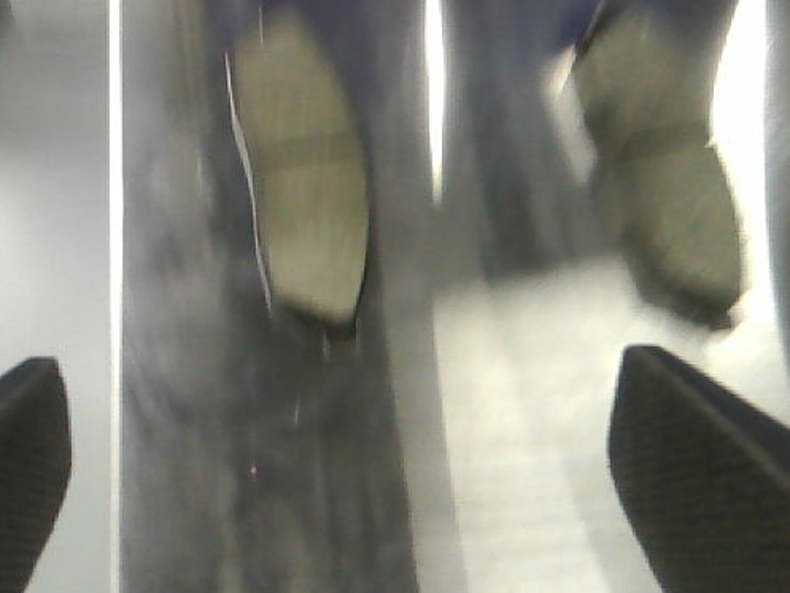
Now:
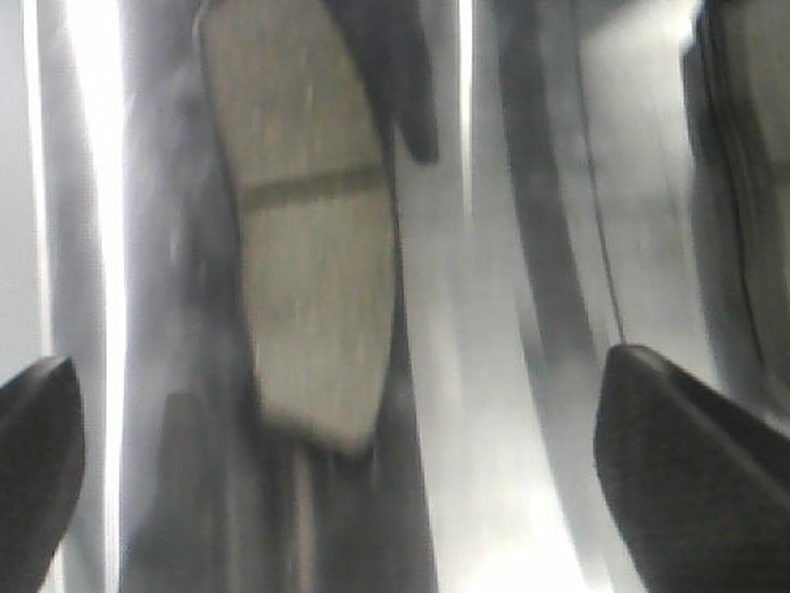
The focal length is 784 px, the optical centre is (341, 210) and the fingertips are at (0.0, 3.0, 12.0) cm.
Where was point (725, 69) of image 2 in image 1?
[591, 89]
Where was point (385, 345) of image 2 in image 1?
[362, 252]
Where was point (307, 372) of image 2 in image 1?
[306, 268]
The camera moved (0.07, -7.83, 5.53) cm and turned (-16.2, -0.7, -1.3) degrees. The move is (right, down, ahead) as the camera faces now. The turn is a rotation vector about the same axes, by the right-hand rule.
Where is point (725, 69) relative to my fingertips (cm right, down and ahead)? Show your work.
In image 1: (591, 89)
Lens distortion: small
Without the rotation = (591, 89) rotated by (16.2, 0.7, 1.3) degrees = (630, -150)
Parallax in y = -150 − 69 = -219 px
Pixels from centre = -150 − 210 = -360 px
Depth = (focal length × move down − pixels from centre × move ahead) / parallax = (784 × (-7.83) − (-360) × 5.53) / (-219) = (-6138.72 − (-1990.8)) / (-219) = -4147.92 / (-219) = 18.9 cm
Right of the camera = (x − centre x) × depth / focal length = (725 − 341) × 18.9 / 784 = 9.3 cm
Down from the camera = (y − centre y) × depth / focal length = (69 − 210) × 18.9 / 784 = -3.4 cm
From the fingertips = (right, down, depth) − fingertips = (9.3, -3.4, 18.9) − (0.0, 3.0, 12.0) = (9.3, -6.4, 6.9) cm
Between the fingers? no
